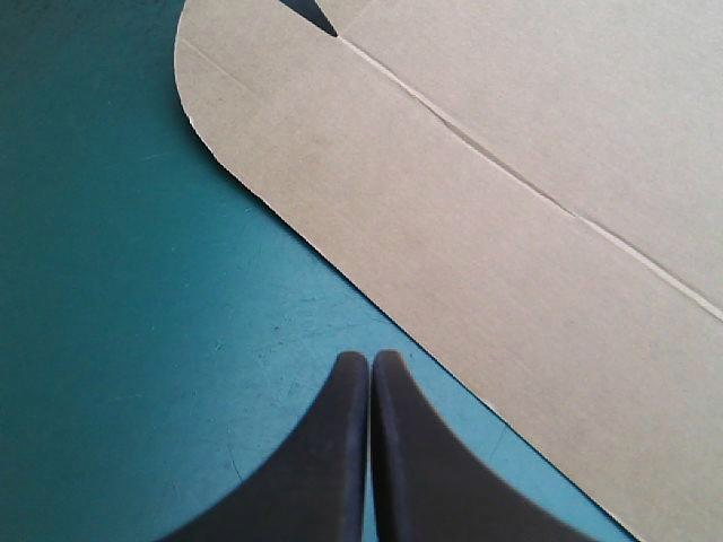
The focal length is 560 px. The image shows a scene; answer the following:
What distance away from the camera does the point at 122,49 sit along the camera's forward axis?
1.167 feet

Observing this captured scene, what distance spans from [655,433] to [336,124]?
0.763ft

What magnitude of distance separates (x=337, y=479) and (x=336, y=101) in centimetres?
29.9

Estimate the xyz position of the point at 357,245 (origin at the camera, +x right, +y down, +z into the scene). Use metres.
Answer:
(-0.002, 0.001, 0.297)

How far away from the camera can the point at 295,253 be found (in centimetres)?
29.2

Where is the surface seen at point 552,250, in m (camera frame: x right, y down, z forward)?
(0.103, 0.003, 0.301)

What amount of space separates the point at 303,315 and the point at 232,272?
0.043m

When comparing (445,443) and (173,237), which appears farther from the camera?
(173,237)

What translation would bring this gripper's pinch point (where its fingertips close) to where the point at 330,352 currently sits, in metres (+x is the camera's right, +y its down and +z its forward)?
(-0.016, 0.020, 0.145)

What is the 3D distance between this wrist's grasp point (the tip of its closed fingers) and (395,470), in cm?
4.7

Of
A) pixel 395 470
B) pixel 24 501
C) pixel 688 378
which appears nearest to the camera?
pixel 395 470

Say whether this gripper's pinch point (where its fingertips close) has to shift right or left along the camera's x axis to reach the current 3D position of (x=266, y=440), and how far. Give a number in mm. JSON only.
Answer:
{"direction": "left", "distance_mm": 43}

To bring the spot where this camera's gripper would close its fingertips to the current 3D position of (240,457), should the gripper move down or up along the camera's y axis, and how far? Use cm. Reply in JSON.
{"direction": "down", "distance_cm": 6.0}

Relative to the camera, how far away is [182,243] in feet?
0.949

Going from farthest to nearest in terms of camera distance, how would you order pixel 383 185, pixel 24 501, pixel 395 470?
pixel 383 185 → pixel 24 501 → pixel 395 470

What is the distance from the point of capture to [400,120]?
0.343 metres

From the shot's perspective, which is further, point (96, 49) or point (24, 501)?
point (96, 49)

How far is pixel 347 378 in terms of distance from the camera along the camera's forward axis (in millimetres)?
103

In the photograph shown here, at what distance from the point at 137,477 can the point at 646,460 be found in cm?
22.2

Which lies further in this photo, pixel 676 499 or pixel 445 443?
pixel 676 499

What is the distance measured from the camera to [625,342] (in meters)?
0.278

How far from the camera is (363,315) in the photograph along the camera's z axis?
27.8 cm

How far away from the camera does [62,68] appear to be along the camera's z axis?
34.3 cm

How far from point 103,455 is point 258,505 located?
205mm

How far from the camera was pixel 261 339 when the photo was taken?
267 mm

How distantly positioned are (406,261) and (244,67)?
6.56 inches

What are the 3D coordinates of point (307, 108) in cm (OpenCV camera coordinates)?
(-3.2, -8.3, 34.2)
